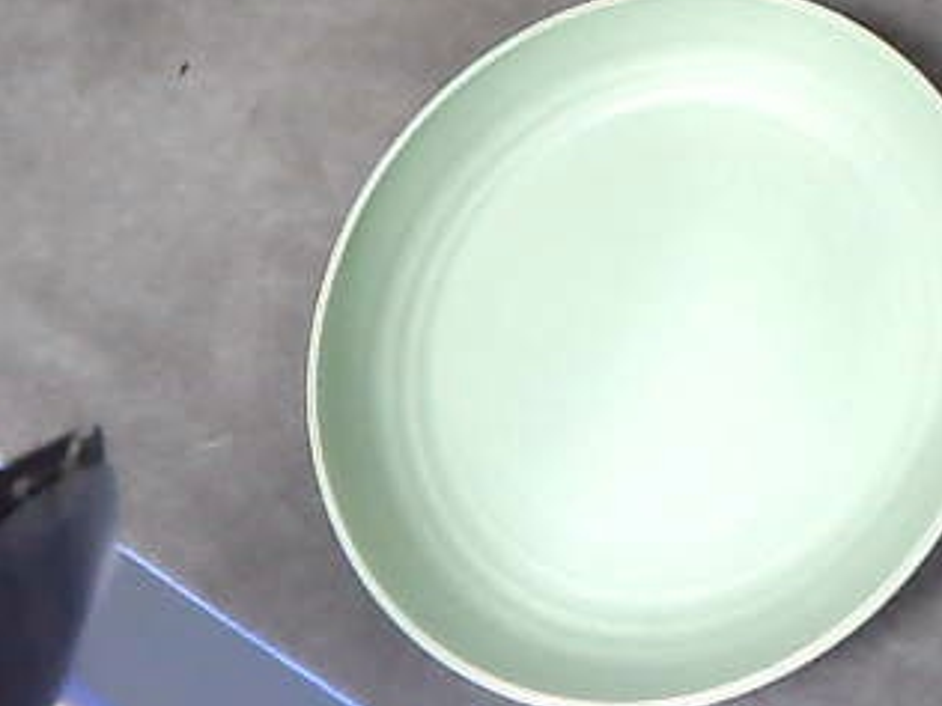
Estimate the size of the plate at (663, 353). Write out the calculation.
True span ≈ 19.8 cm
Opposite edges: (391, 620), (926, 85)
Span in pixels = √((926 − 391)² + (620 − 85)²) = 757 px
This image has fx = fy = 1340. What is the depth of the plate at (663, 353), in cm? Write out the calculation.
Distance from the camera = focal length × true span ÷ span in pixels = 1340 × 19.8 ÷ 757 = 35.0 cm
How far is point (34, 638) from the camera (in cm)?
11.1
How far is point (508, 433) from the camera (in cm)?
38.4
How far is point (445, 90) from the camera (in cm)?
41.0
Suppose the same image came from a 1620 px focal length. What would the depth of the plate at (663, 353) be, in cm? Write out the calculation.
Distance from the camera = focal length × true span ÷ span in pixels = 1620 × 19.8 ÷ 757 = 42.4 cm
